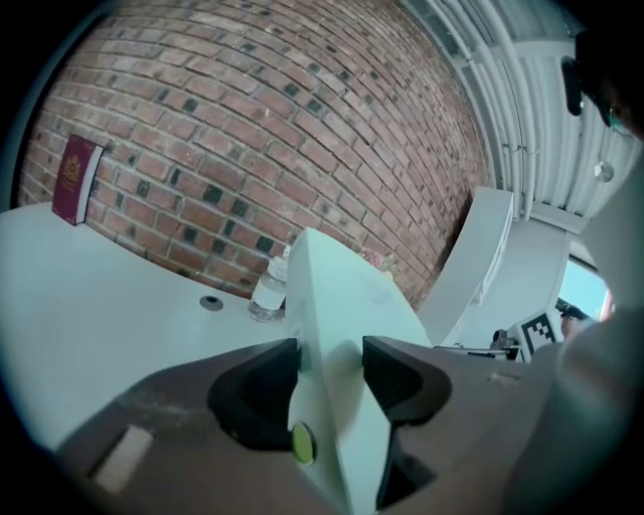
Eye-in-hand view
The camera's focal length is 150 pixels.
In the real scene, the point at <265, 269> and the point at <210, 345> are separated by 25.0 cm, point to point.
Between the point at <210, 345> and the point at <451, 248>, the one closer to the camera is the point at <210, 345>.
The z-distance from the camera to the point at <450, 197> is 70.1 cm.
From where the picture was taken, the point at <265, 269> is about 42.7 cm away.
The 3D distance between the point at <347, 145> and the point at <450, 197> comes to 73.0 cm.
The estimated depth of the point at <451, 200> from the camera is 71.6 cm.
